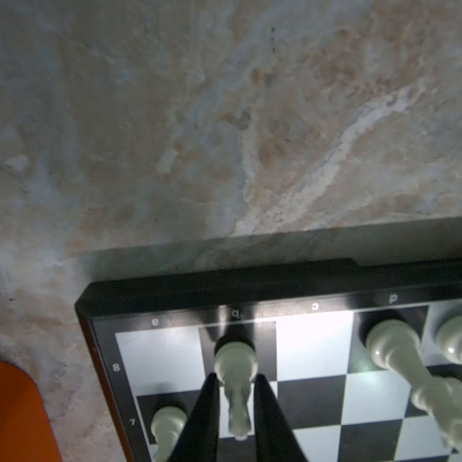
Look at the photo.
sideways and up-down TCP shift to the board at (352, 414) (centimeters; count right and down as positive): 5.8, 4.1
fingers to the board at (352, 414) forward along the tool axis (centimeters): 1.5
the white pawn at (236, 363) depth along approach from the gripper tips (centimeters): 0.9
